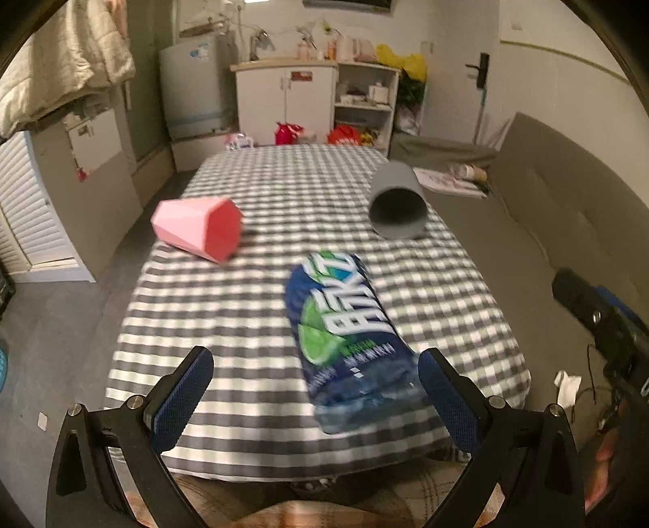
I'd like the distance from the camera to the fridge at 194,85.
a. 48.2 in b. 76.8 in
a
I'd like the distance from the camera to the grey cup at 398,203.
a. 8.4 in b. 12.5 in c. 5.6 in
b
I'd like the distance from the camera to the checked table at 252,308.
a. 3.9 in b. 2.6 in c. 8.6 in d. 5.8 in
c
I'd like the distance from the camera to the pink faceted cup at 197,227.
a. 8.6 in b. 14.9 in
a
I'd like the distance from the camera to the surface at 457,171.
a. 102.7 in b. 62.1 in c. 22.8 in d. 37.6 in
d
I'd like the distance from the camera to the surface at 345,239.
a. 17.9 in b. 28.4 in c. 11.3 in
c
